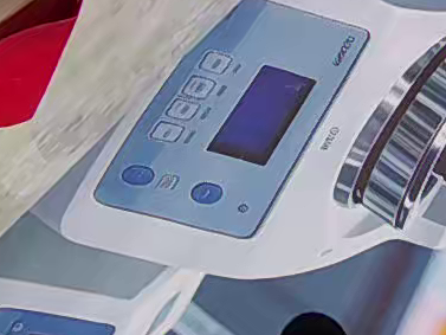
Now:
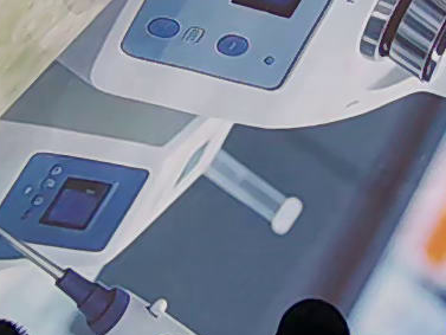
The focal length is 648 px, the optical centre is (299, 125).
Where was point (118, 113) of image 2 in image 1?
[87, 264]
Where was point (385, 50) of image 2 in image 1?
[358, 197]
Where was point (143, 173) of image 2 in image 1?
[109, 329]
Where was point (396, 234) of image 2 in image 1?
out of view
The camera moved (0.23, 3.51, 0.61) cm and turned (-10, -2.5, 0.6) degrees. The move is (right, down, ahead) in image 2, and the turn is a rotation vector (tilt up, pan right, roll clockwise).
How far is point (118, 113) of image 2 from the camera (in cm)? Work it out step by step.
In image 1: (87, 264)
Lens distortion: small
Corrected for the turn = (87, 264) rotated by (10, 2.5, -0.6) degrees = (123, 150)
Shift in y = 150 - 113 = 37 px
Pixels from centre = 150 - 125 = 25 px
Depth = (focal length · move down - pixels from centre · move ahead) / shift = (648 · 3.51 - 25 · 0.61) / 37 = (2274.48 - 15.25) / 37 = 2259.23 / 37 = 61.1 cm
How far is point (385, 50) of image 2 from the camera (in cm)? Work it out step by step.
In image 1: (358, 197)
Lens distortion: small
Corrected for the turn = (358, 197) rotated by (10, 2.5, -0.6) degrees = (387, 83)
Shift in y = 83 - 50 = 33 px
Pixels from centre = 83 - 125 = -42 px
Depth = (focal length · move down - pixels from centre · move ahead) / shift = (648 · 3.51 - (-42) · 0.61) / 33 = (2274.48 - (-25.62)) / 33 = 2300.1 / 33 = 69.7 cm
